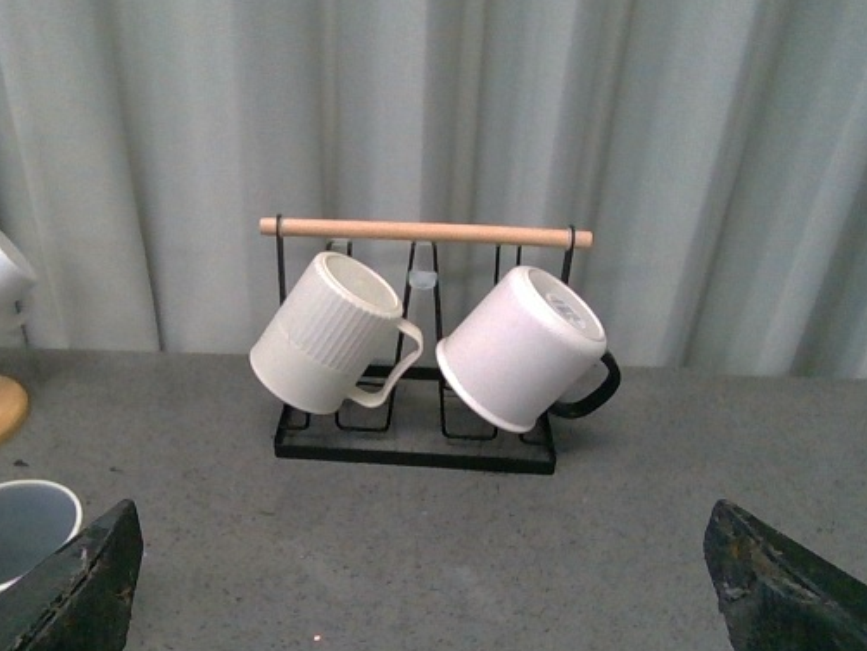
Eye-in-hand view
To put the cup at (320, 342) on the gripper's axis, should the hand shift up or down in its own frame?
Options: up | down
down
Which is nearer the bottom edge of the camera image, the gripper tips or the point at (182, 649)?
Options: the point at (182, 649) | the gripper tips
the point at (182, 649)
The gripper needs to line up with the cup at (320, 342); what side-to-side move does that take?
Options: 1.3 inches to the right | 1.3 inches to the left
1.3 inches to the left
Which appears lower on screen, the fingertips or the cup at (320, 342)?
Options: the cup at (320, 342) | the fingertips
the fingertips
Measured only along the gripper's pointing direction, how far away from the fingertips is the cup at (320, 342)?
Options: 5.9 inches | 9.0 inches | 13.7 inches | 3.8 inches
13.7 inches
